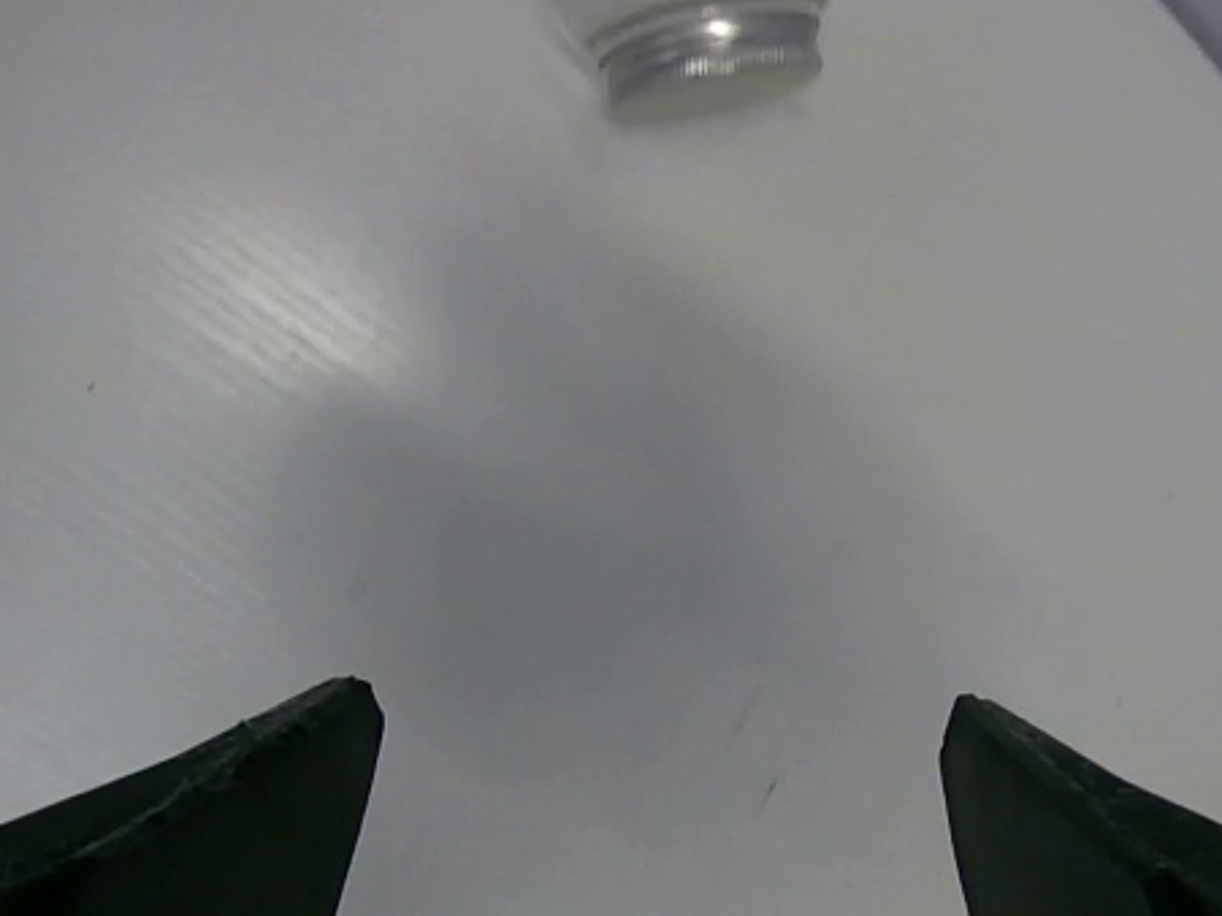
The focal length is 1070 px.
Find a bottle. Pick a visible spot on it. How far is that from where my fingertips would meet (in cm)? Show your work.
Where the fingertips would meet: pixel (655, 706), depth ≈ 14.9 cm
Bottle: pixel (694, 20), depth ≈ 28.7 cm
Ahead = object depth - fingertip depth = 28.7 - 14.9 = 13.8 cm
Right of the fingertips ≈ 0.5 cm
Down from the fingertips ≈ -17.0 cm
Distance = √(ahead² + right² + down²) = √(13.8² + 0.5² + (-17.0)²) = 21.9 cm
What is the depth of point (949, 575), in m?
0.340
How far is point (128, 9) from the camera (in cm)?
25.8
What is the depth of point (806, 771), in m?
0.344
